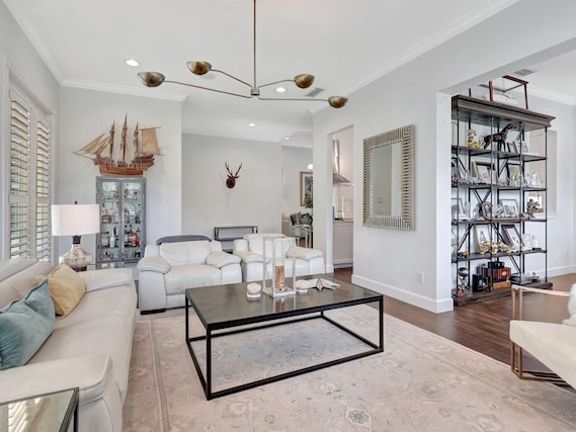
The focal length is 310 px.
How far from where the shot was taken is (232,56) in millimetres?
3699

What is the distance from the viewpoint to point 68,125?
14.4ft

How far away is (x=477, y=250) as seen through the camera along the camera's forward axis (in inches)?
166

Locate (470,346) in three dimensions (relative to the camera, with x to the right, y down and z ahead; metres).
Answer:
(1.50, 1.07, 2.62)

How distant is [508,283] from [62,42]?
6110mm

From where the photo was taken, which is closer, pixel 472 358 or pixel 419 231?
pixel 472 358

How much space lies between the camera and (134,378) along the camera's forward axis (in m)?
2.08

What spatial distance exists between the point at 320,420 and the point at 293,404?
0.66 ft

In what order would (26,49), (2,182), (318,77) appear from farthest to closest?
(318,77) > (26,49) > (2,182)

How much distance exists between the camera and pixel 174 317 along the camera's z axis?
10.8 feet

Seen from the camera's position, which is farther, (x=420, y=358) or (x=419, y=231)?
(x=419, y=231)

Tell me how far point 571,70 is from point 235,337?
17.3 ft

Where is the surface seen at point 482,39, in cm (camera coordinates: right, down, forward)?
(178, -161, 292)

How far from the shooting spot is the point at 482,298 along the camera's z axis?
3859mm

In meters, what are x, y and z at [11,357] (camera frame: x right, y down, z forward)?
(-1.19, 0.61, 1.33)

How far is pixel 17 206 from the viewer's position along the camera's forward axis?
3.07m

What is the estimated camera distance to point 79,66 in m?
3.92

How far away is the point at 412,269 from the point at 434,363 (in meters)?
1.54

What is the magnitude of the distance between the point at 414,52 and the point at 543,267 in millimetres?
4031

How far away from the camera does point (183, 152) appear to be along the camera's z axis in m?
7.45

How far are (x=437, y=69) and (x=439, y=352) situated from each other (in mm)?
2790

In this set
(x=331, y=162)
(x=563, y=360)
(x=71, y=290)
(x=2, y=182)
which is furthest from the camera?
(x=331, y=162)

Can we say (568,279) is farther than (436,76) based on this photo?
Yes
